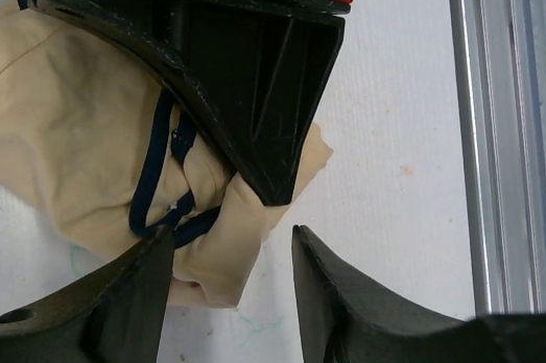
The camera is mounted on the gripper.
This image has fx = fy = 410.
(1) From the wrist camera, does the tan cloth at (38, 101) show up left or right of the gripper?
Solution: left
(2) How far does the camera sit from the tan cloth (inches)? Round it. Just the number.
Solution: 6
